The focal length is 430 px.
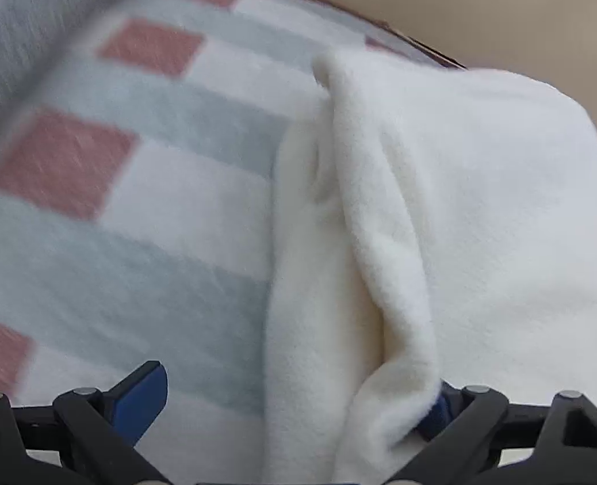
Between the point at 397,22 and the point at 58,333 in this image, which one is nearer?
the point at 58,333

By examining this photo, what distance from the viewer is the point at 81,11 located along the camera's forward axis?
0.24 meters

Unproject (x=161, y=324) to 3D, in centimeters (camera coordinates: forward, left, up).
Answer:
(18.9, 6.4, -3.8)

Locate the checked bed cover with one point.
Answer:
[132,233]

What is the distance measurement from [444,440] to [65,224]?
200 millimetres

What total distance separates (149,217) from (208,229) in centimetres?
3.3

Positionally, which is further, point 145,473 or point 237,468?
point 237,468

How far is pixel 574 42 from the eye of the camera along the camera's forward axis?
369mm

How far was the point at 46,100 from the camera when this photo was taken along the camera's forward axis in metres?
0.23

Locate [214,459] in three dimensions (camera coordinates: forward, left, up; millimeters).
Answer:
(160, 35, -91)

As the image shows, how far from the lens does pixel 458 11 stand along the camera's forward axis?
38.6cm

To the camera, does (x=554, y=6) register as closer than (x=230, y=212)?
No

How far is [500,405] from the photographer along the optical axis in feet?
0.29

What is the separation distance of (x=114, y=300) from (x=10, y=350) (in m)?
0.06

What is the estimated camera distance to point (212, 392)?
17.9cm

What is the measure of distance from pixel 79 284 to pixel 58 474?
145 mm

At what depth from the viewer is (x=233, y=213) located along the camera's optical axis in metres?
0.24

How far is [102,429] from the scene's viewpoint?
7.6cm
